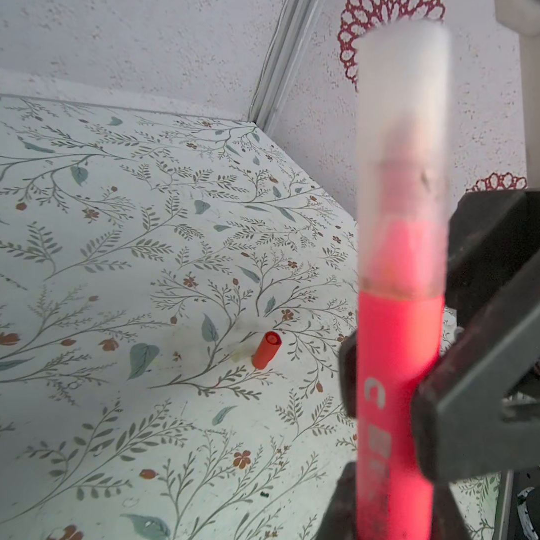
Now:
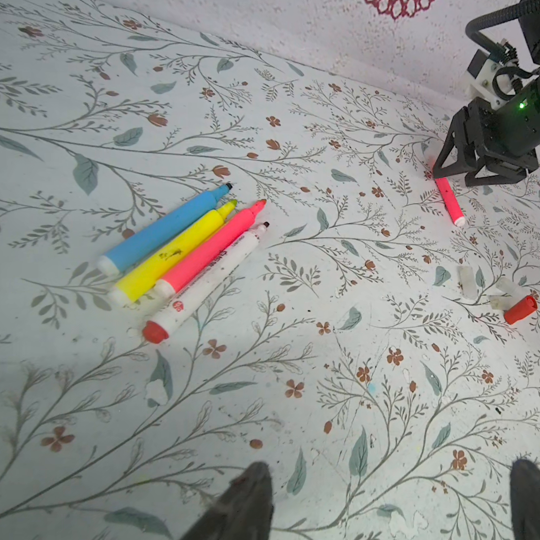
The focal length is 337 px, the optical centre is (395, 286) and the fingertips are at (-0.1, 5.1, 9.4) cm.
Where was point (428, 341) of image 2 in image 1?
[132, 473]
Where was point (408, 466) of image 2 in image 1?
out of view
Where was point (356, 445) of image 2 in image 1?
out of view
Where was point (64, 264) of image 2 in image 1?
out of view
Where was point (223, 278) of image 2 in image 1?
out of view
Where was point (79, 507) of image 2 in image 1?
out of view
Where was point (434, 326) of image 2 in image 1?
[140, 443]
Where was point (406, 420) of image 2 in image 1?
out of view
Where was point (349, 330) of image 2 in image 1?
out of view
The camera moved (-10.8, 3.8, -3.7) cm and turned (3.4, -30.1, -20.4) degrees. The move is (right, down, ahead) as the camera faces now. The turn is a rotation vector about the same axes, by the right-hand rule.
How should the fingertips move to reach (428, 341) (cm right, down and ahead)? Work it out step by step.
In image 1: (132, 473)
Lens distortion: small
Corrected for the turn = (132, 473) rotated by (-3.4, 30.1, 20.4) degrees = (305, 396)
Parallax in x = 305 - 428 = -123 px
Pixels from centre = 305 - 395 = -90 px
Depth = (focal length * move right - pixels from centre * move ahead) / parallax = (337 * (-10.8) - (-90) * (-3.7)) / (-123) = (-3639.6 - 333) / (-123) = -3972.6 / (-123) = 32.3 cm
Right of the camera ~ 3.2 cm
Down from the camera ~ 5.0 cm
From the fingertips = (right, down, depth) - fingertips = (3.2, 5.0, 32.3) - (-0.1, 5.1, 9.4) = (3.3, -0.1, 22.9) cm
Between the fingers? no
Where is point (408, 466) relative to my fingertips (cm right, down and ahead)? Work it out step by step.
In image 1: out of view, so can't triangulate
Depth by eye ~ 26.0 cm
Right of the camera ~ 1.1 cm
Down from the camera ~ 13.0 cm
From the fingertips = (right, down, depth) - fingertips = (1.1, 13.0, 26.0) - (-0.1, 5.1, 9.4) = (1.2, 7.9, 16.6) cm
Between the fingers? no
